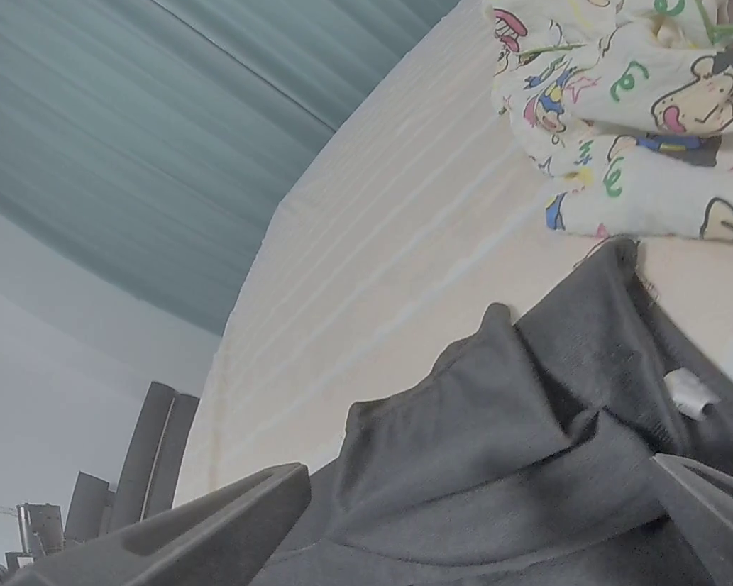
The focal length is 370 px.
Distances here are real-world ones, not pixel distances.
Input: Measure the straight-line distance from the point at (625, 32) to the point at (499, 537).
Output: Roughly 21.5 centimeters.
Input: When you look at this picture and think about how far things are from the camera, which would you say is nearer, the point at (499, 537) or the point at (131, 311)?
Output: The point at (499, 537).
Input: For this image, determine the depth of the point at (612, 474).
Output: Roughly 8.9 centimeters.
